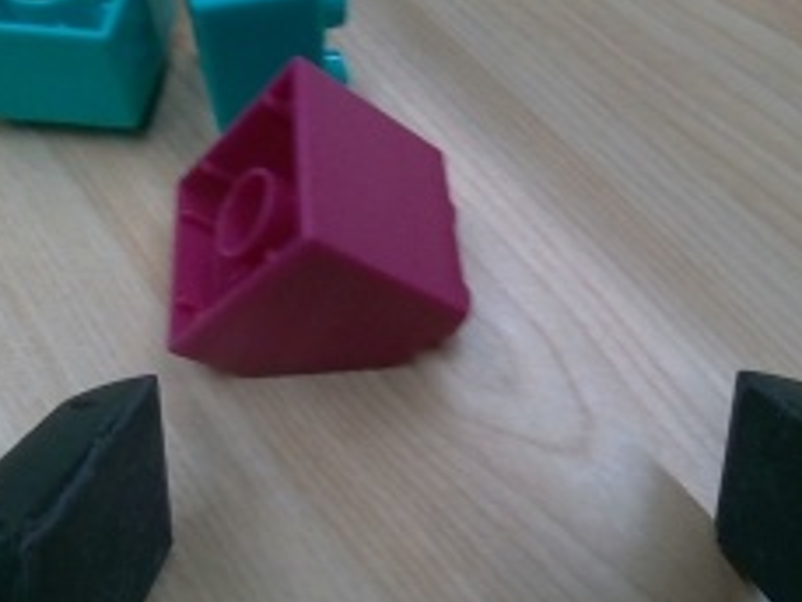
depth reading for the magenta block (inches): 3.8
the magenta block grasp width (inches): 1.6
